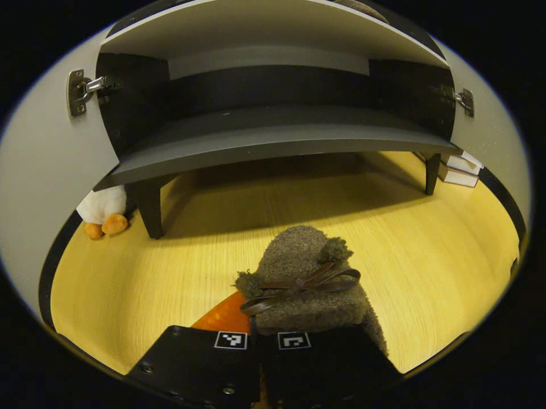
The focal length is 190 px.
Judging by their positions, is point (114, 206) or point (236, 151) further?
point (114, 206)

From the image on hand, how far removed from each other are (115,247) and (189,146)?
22.5cm

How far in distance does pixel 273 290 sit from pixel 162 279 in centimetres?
14.5

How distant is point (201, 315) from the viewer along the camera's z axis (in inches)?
5.40

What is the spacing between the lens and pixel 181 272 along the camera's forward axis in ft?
0.58

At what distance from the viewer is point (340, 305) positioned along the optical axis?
8.7 cm

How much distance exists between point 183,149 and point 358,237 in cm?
21.9

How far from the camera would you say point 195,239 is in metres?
0.21

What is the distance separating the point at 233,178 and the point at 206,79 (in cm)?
25.4

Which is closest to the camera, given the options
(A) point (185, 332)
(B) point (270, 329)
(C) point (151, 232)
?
(A) point (185, 332)

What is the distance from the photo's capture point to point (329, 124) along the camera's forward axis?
179 millimetres

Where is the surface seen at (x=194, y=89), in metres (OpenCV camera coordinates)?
(-0.157, -0.274, 0.280)

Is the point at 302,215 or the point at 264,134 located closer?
the point at 264,134

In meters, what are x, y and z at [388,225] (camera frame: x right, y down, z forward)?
(0.162, 0.033, 0.216)

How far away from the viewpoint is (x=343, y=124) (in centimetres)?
18.3

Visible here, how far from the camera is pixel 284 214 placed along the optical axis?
245mm

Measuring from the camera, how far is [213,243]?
0.690 ft

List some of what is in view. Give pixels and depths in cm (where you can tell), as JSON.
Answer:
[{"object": "plush toy", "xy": [102, 210]}, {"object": "wooden floor", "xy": [173, 272], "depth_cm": 17.5}, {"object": "brown fuzzy slipper", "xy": [306, 284], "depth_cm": 10.4}]
